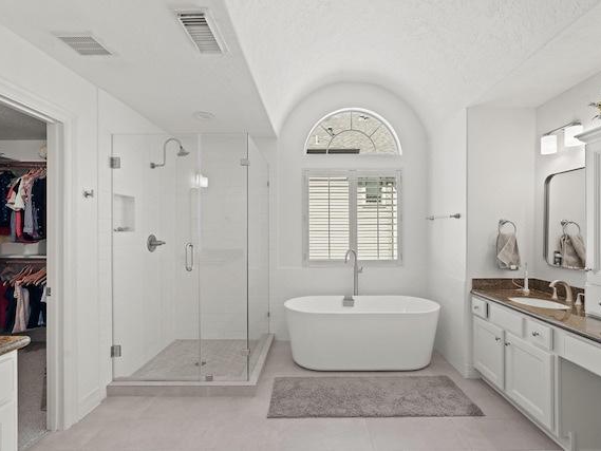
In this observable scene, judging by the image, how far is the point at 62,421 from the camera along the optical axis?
2703mm

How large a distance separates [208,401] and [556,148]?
3443 mm

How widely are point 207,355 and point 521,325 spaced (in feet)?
7.94

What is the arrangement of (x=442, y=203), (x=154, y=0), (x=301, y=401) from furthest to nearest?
(x=442, y=203) > (x=301, y=401) > (x=154, y=0)

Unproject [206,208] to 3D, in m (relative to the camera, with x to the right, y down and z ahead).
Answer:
(-0.78, -0.14, 3.36)

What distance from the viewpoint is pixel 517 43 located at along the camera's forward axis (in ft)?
8.53

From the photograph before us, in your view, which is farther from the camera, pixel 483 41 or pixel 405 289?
pixel 405 289

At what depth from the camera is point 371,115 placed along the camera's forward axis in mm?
4884

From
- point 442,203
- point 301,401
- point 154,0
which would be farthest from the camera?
point 442,203

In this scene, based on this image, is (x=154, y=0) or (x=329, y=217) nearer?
(x=154, y=0)

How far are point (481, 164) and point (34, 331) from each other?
525 centimetres

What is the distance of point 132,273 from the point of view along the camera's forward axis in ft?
11.2

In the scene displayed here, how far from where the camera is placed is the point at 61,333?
2.69 m

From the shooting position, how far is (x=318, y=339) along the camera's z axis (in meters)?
3.72

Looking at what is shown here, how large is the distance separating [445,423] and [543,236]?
73.3 inches

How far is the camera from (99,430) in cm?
269

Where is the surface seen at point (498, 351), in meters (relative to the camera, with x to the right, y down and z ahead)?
(1.53, 0.97, 3.05)

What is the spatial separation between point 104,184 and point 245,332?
5.48ft

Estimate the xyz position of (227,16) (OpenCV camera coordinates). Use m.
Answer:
(-0.36, -1.05, 2.01)

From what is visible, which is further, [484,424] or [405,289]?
[405,289]

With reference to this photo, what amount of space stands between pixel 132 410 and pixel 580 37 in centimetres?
387

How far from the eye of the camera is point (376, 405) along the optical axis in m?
3.03

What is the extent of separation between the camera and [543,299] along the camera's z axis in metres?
3.13
